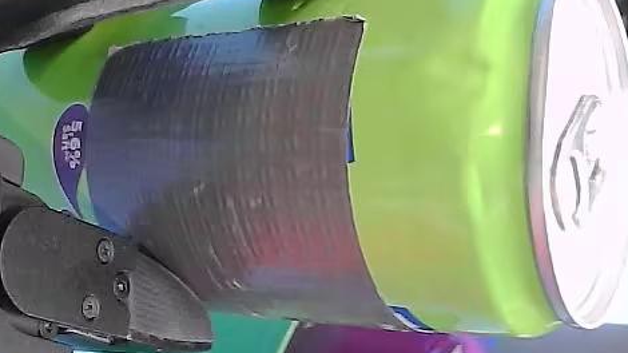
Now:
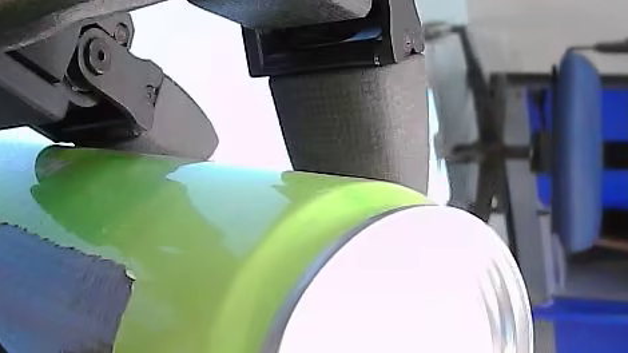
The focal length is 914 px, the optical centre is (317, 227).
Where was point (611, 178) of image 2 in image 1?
out of view
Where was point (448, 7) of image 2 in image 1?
out of view
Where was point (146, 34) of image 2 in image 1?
out of view
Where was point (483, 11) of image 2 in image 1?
out of view
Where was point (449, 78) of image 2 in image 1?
out of view
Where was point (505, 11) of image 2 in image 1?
out of view
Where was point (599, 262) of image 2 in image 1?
out of view
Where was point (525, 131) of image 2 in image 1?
out of view
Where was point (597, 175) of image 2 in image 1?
out of view
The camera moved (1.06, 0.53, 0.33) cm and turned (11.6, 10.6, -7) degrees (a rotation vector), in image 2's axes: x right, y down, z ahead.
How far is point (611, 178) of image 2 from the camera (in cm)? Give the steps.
Match in image 1: out of view, so can't triangulate
Depth ~ 262.0 cm
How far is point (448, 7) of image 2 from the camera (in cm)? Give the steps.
Match in image 1: out of view, so can't triangulate
Depth ~ 224.5 cm
